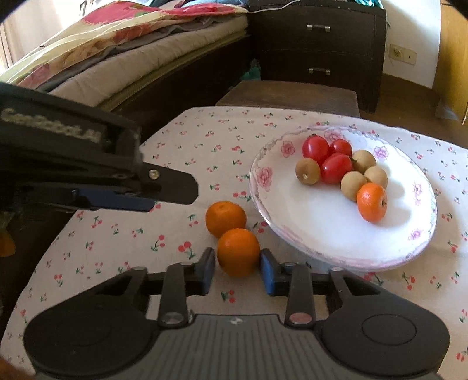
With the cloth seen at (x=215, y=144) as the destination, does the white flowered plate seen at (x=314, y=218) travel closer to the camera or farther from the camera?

farther

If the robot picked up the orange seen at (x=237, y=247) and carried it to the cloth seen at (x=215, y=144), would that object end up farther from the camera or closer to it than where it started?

farther

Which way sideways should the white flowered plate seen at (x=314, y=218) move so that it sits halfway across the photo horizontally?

left

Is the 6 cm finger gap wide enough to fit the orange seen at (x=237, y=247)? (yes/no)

yes

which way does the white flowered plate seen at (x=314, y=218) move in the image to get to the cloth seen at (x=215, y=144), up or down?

up

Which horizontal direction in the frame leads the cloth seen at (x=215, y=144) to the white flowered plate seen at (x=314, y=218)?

right

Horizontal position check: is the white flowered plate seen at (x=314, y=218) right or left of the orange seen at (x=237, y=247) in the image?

right

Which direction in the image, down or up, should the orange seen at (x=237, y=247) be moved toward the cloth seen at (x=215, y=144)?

up

